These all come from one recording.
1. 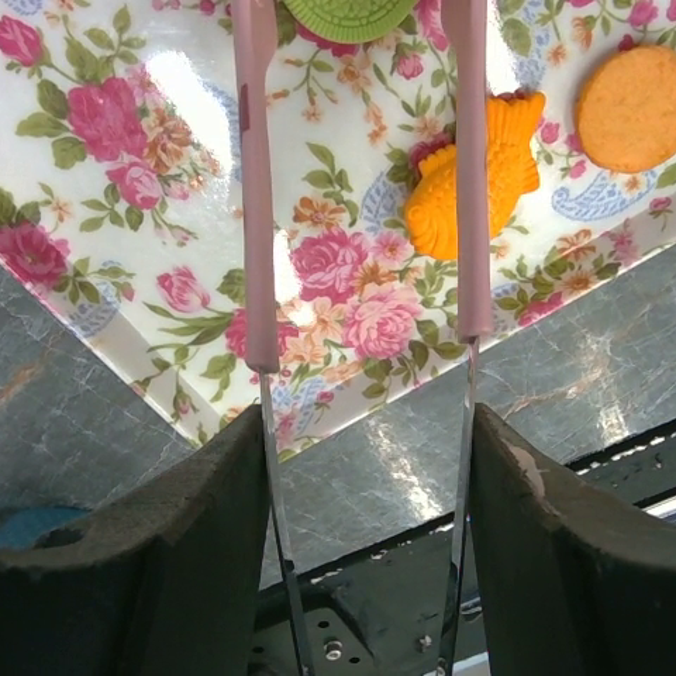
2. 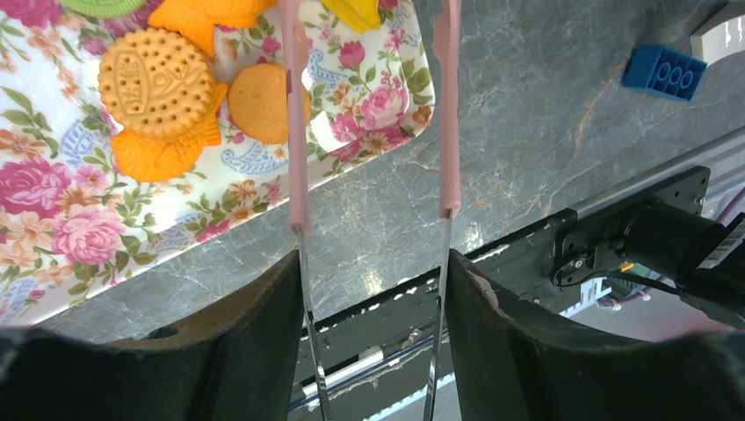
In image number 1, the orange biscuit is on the right.
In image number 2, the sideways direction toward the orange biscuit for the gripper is left.
